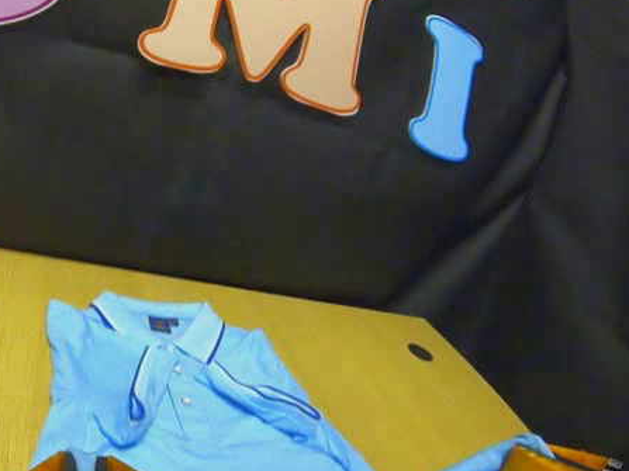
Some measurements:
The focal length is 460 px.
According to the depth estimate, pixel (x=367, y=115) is 65.4 cm from the camera.
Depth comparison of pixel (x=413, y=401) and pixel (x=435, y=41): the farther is pixel (x=435, y=41).
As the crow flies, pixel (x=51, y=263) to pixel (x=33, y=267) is 2.9 cm.
